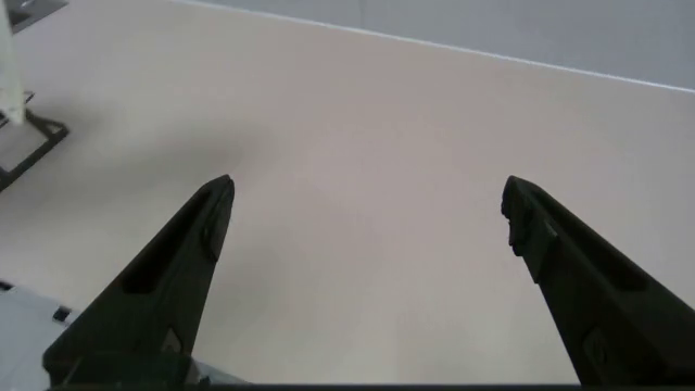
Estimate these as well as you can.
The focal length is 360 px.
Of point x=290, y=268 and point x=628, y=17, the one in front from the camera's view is point x=290, y=268.
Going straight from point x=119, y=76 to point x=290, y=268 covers 39 cm.
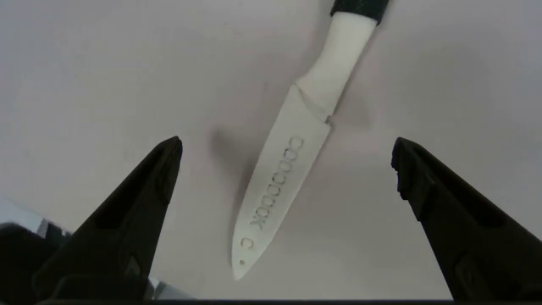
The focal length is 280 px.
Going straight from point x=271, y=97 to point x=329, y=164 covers 5 cm.
